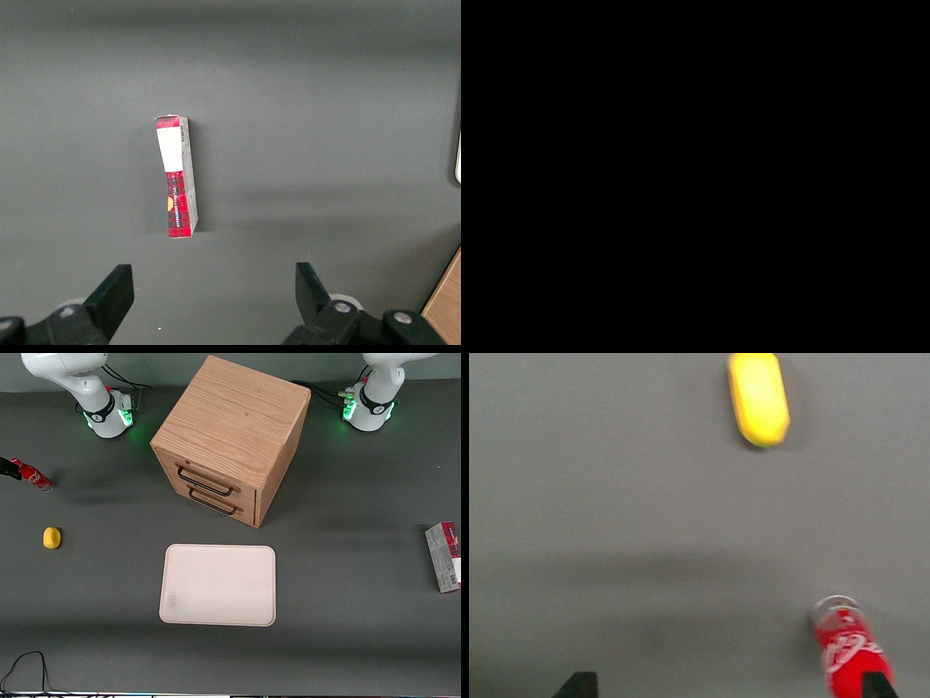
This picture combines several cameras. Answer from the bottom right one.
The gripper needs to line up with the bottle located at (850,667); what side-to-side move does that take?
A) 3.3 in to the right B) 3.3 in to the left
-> A
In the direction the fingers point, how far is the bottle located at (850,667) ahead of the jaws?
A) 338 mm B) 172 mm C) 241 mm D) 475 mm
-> B
